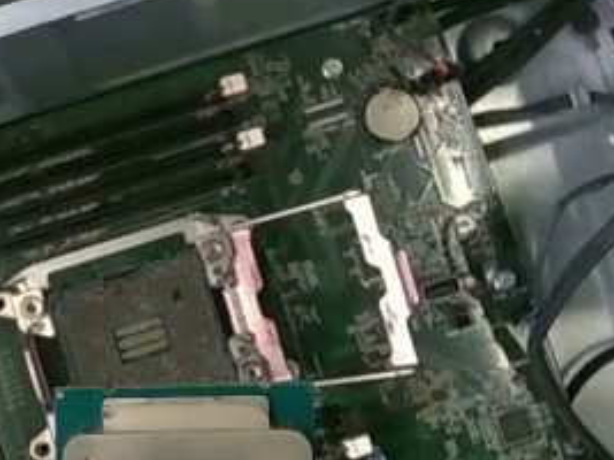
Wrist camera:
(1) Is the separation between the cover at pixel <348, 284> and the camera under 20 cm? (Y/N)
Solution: N
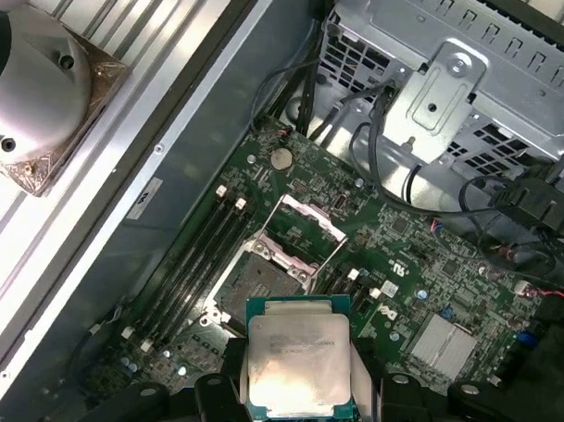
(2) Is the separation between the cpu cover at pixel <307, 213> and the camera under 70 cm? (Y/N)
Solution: Y
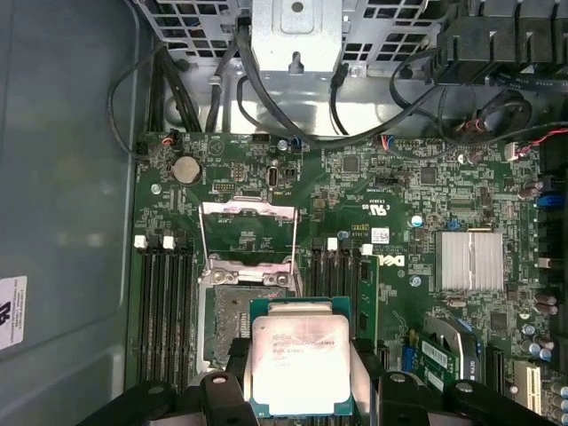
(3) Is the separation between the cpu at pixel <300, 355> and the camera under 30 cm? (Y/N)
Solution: Y
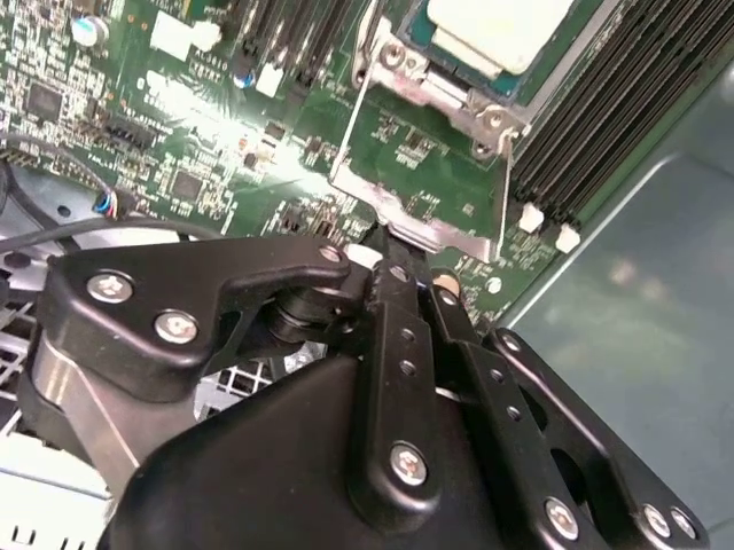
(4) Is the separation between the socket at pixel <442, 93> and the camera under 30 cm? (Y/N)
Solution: Y
